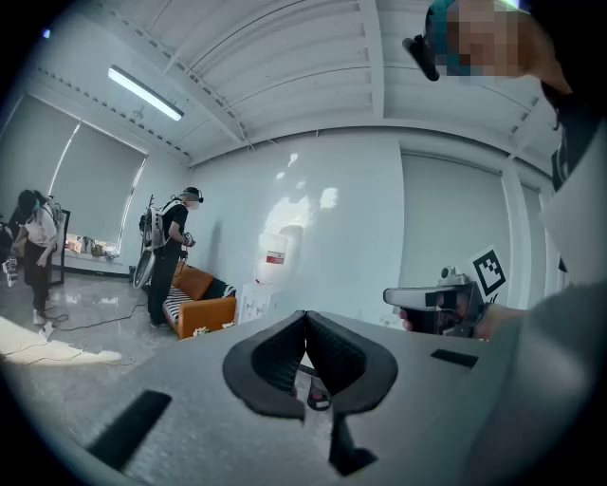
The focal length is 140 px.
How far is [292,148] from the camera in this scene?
169.6 cm

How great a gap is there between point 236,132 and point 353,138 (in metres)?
1.63

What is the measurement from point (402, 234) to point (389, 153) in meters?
0.89

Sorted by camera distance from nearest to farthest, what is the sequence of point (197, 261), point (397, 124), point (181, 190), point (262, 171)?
point (397, 124) → point (262, 171) → point (197, 261) → point (181, 190)

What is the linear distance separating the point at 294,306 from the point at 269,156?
6.372 ft

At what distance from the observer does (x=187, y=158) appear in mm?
2477

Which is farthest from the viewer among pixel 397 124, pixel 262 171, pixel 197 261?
pixel 197 261

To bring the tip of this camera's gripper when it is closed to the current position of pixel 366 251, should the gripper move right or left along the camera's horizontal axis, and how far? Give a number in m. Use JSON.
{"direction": "right", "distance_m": 0.541}

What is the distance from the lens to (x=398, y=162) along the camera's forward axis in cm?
119.3

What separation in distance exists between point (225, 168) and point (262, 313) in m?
2.40

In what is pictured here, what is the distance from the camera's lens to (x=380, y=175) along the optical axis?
1.24 metres

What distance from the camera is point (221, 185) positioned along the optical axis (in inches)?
82.83

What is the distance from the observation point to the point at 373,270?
1140 millimetres

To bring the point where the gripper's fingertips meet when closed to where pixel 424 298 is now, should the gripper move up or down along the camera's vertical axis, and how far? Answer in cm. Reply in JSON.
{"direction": "down", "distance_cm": 2.8}

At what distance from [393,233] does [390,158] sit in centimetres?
82.0

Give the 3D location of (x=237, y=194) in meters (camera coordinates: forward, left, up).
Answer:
(1.900, 0.954, 0.680)

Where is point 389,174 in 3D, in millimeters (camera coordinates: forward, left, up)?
(1215, -846, 664)

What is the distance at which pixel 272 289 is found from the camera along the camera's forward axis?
121.9 centimetres

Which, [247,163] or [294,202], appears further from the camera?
[247,163]

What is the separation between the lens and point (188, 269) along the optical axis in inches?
73.49

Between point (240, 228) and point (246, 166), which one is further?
point (246, 166)

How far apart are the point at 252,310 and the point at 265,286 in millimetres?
244

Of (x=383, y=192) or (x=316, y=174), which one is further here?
(x=316, y=174)

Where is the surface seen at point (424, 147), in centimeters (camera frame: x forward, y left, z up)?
(116.4, -137.8, 107.1)

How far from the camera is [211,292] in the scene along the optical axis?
1619mm

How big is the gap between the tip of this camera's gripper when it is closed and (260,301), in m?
1.17

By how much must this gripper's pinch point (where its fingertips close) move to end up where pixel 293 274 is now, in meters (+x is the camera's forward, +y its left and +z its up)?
(1.281, 0.109, -0.281)
